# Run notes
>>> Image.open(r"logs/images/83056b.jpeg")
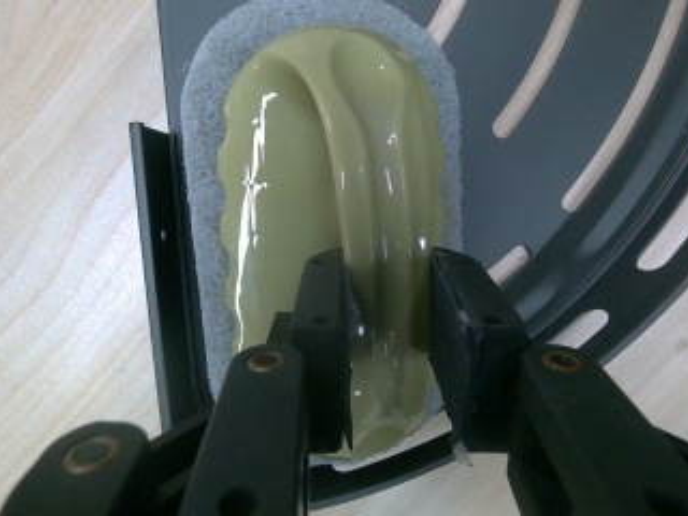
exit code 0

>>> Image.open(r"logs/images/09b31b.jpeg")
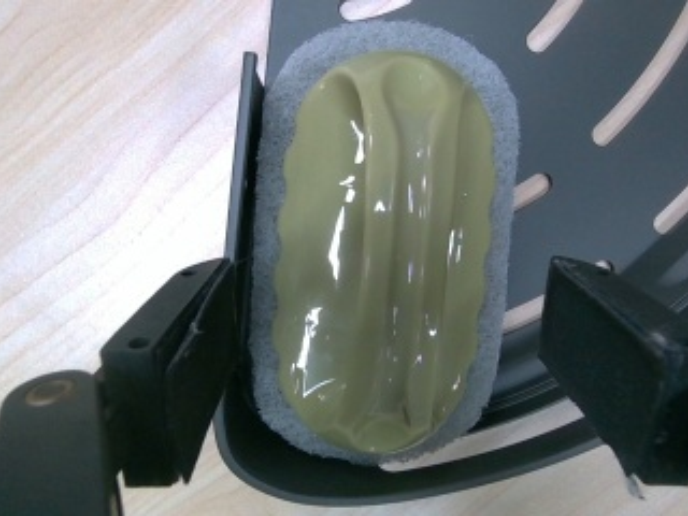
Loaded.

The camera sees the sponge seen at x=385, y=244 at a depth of 121 millimetres.
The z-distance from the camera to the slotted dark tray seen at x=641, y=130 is 167 millimetres.
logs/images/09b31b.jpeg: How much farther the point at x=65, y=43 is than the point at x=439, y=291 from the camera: 25 millimetres.
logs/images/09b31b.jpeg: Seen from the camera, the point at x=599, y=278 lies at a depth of 87 millimetres.
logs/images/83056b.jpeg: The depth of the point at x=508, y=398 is 78 millimetres.
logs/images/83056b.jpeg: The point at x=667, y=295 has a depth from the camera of 150 millimetres.
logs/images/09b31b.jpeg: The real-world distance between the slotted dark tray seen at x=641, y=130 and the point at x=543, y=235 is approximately 51 millimetres.
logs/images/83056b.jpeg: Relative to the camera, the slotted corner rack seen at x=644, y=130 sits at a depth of 178 millimetres.
